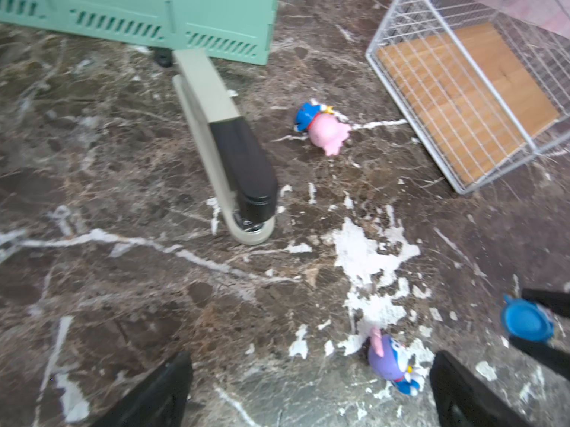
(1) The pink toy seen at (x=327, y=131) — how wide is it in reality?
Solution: 34 millimeters.
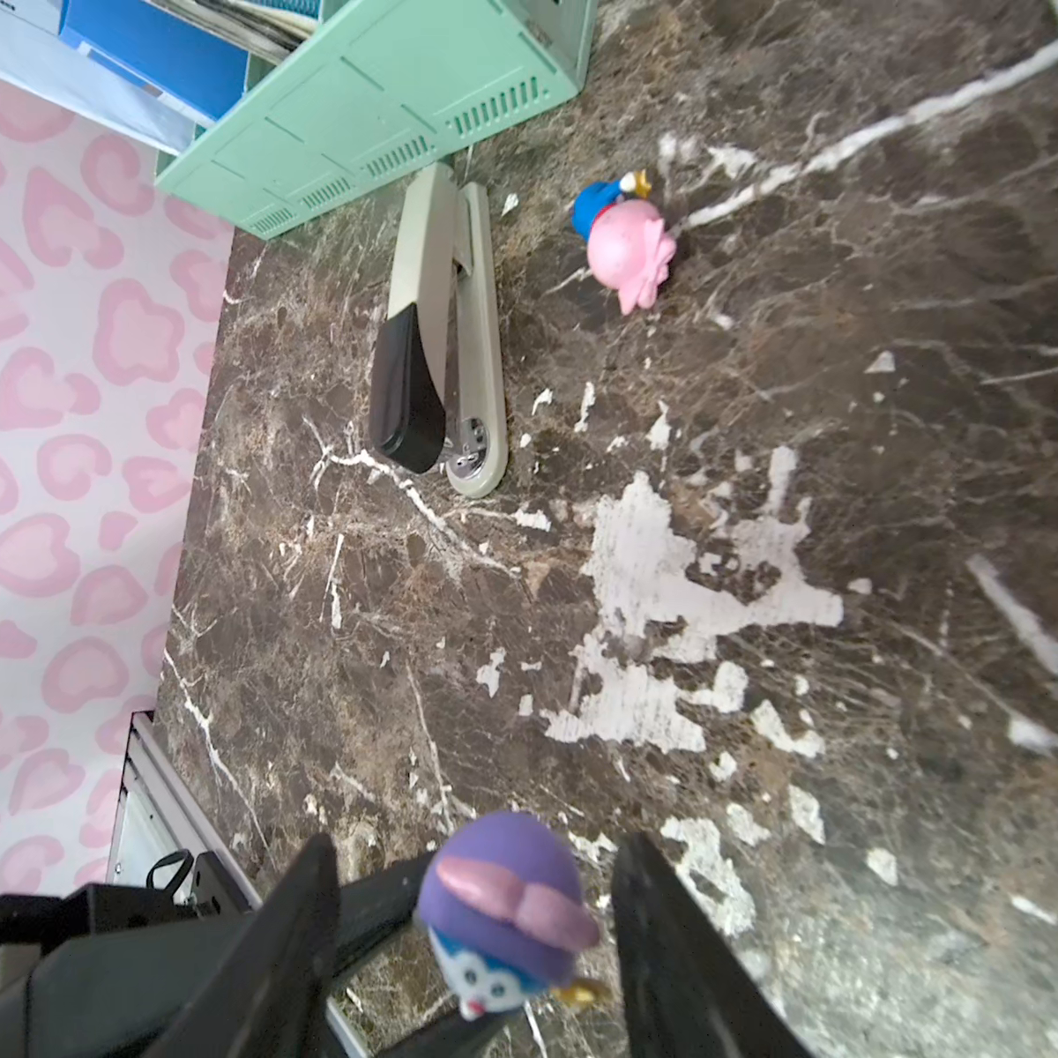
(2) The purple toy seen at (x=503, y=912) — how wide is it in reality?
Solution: 26 millimeters.
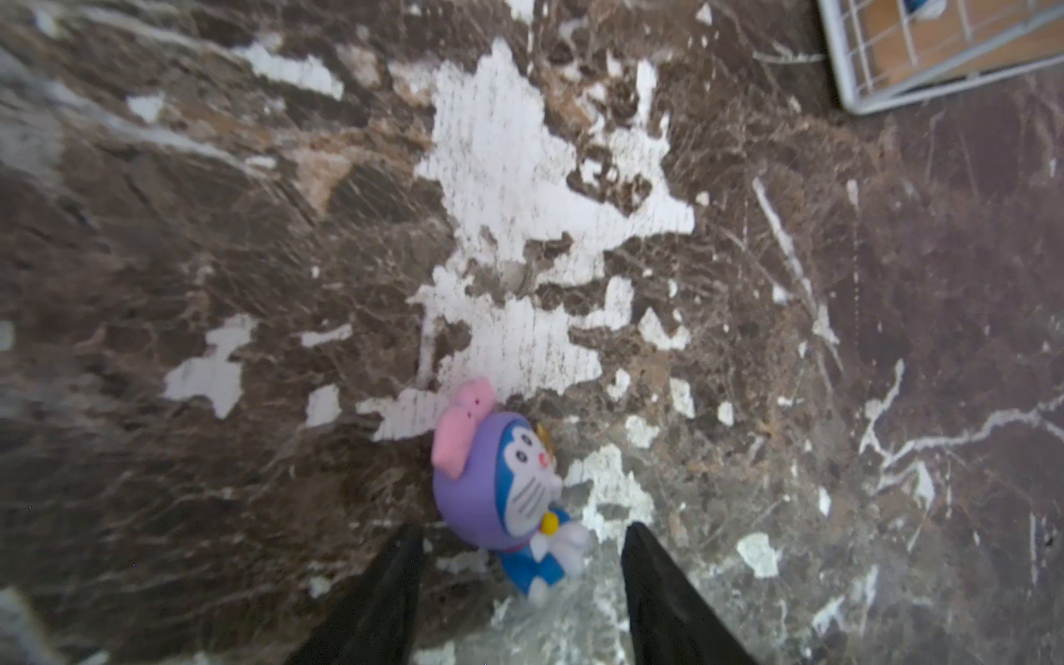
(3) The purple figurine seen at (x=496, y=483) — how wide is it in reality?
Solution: 26 millimeters.
